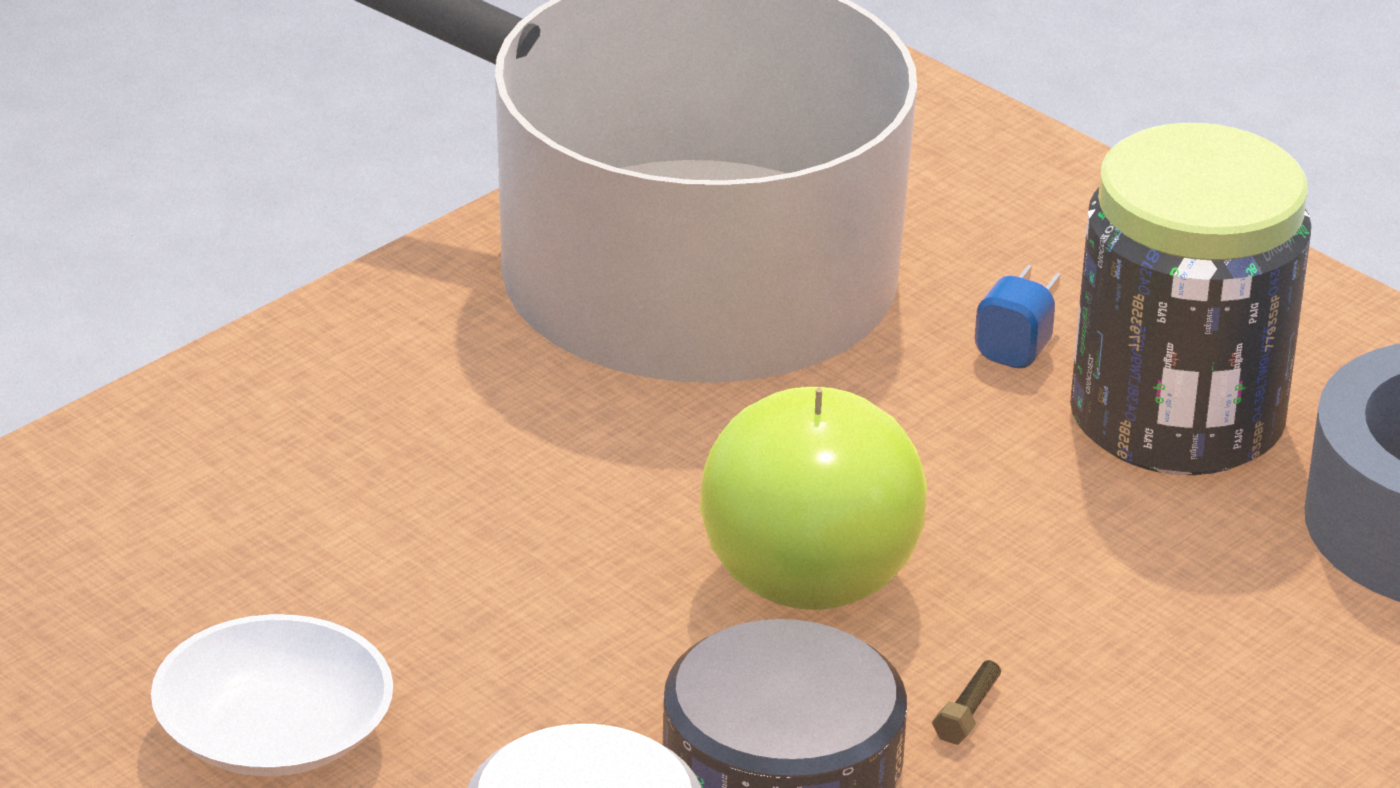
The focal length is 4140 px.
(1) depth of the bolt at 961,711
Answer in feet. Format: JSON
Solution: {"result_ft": 4.8}
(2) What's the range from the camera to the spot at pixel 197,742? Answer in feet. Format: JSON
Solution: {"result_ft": 4.8}
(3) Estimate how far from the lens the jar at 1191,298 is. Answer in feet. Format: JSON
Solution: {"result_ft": 5.1}
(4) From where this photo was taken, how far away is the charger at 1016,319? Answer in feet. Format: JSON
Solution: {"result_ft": 5.4}
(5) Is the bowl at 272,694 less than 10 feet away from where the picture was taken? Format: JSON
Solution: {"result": true}
